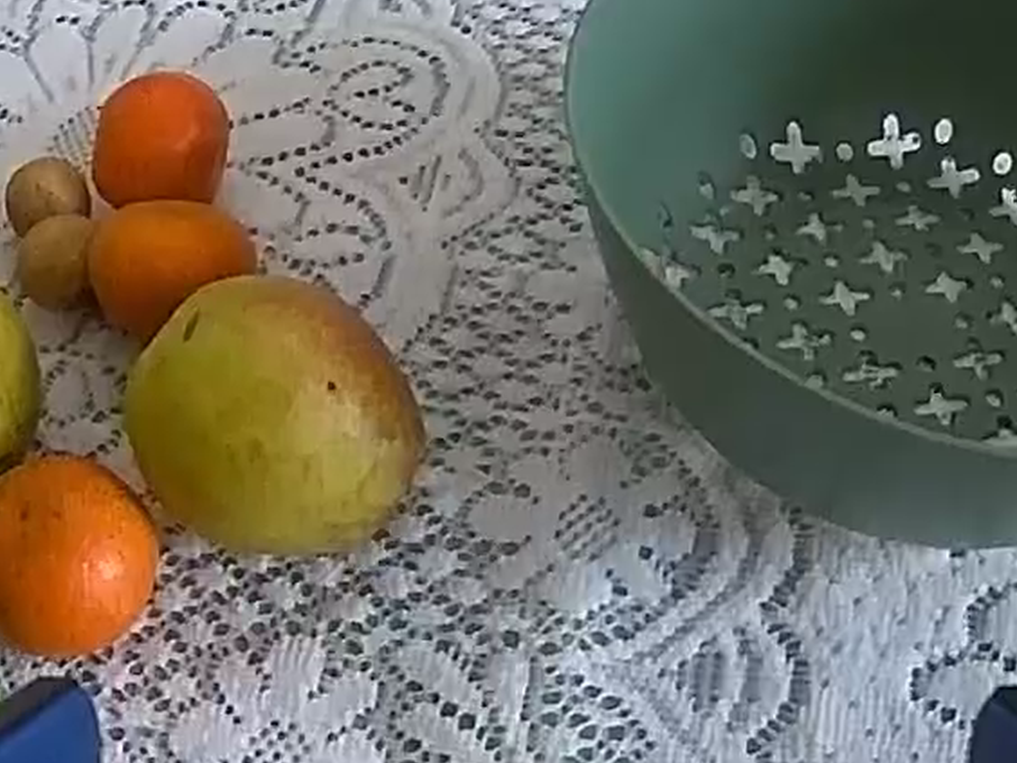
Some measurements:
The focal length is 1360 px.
Suppose a light puff of air blows the colander slightly toward the camera's left. Do the colander and the fruit at 273,413 end up closer together or further apart?
closer together
Would a gripper starting at the right edge of the image have less or more risk of hitting the colander than one at the left edge?
more
For a narrow frame that holds only half the photo, left or right, which half should go in so the fruit at 273,413 is included?
left
Does a band rising from the image's bottom edge touch the colander before it touches the fruit at 273,413?
no
